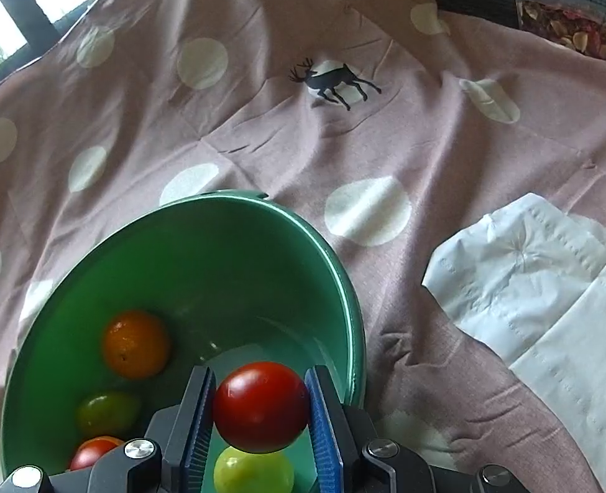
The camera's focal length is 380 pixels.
- Give me the depth of the spot at pixel column 134, row 273.
- 224 millimeters
- Give me the depth of the spot at pixel column 562, row 339.
- 167 millimeters
- Give me the depth of the spot at pixel column 546, row 317.
- 178 millimeters
- Give me the depth of the spot at pixel column 322, row 116.
- 358 millimeters
- Give me the depth of the spot at pixel column 151, row 109.
- 437 millimeters
- Give me the depth of the spot at pixel column 417, row 20.
- 412 millimeters
- How far is the spot at pixel column 417, row 20 to the spot at pixel column 562, row 339?
- 414 millimeters
